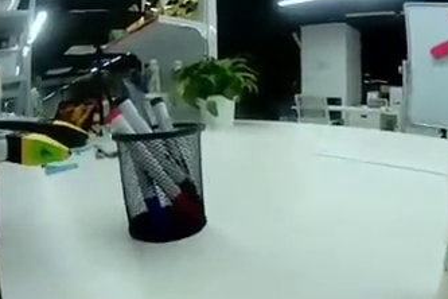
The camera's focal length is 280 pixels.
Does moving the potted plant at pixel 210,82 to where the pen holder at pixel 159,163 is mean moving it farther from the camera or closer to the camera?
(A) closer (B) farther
(A)
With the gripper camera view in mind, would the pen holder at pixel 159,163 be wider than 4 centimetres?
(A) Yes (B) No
(A)
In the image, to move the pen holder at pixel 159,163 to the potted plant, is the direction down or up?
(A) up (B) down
(A)
